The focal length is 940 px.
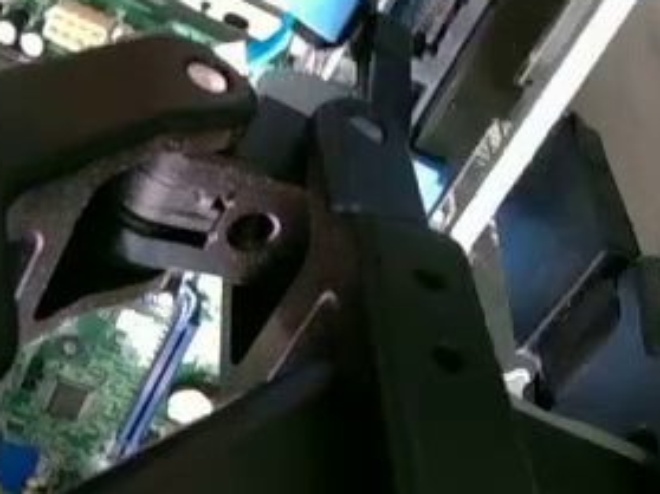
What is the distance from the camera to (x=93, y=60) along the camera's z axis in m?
0.10

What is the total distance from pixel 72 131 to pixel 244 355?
3.5 cm

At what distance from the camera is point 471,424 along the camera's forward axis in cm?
7.7

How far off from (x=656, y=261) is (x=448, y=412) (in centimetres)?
6.1

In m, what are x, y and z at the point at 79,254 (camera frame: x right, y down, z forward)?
(-0.027, 0.001, 0.105)

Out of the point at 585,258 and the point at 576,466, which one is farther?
the point at 585,258

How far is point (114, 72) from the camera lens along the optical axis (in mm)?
102

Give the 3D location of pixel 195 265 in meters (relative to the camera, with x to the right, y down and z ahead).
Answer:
(-0.016, 0.002, 0.115)

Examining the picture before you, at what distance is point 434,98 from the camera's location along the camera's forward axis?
0.18 m

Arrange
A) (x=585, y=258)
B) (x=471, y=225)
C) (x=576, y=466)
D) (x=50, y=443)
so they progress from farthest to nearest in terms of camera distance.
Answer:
(x=50, y=443) → (x=471, y=225) → (x=585, y=258) → (x=576, y=466)

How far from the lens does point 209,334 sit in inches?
15.49

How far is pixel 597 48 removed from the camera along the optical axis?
0.17 metres

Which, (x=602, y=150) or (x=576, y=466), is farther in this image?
(x=602, y=150)

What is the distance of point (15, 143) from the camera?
0.285ft

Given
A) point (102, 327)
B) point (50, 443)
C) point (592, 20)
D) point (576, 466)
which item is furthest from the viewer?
point (50, 443)

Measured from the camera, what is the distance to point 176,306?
38.4 centimetres

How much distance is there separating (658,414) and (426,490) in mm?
42

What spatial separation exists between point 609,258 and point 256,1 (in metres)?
0.22

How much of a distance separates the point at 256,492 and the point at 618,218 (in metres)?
0.08

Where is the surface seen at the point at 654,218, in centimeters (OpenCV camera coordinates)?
(8.4, -0.7, 23.6)

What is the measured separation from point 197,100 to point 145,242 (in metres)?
0.02

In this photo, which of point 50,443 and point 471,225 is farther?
point 50,443

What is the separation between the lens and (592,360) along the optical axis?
120 millimetres
